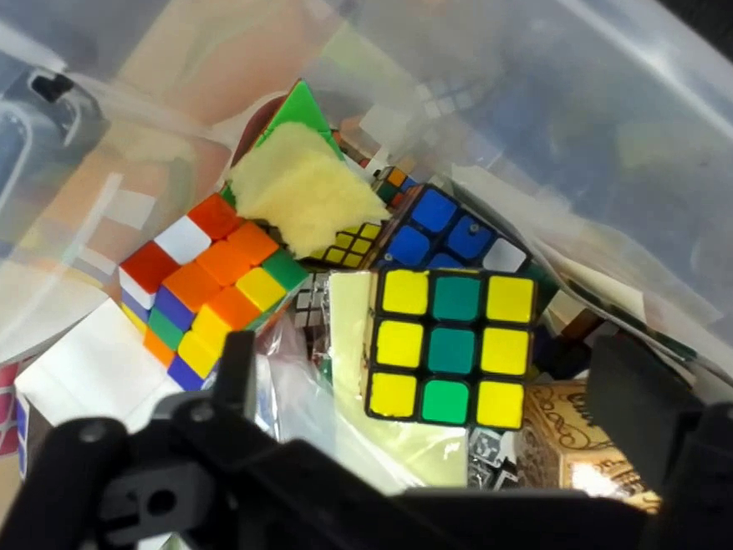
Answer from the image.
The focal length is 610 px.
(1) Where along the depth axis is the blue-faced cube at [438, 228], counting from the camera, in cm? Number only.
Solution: 27.2
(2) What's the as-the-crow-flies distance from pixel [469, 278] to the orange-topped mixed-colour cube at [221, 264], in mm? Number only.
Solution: 104
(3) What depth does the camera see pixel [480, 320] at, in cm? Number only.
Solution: 22.0
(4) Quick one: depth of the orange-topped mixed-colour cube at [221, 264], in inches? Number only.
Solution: 10.1
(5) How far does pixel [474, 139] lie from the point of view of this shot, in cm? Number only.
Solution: 26.2
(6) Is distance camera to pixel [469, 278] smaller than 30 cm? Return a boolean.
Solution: true
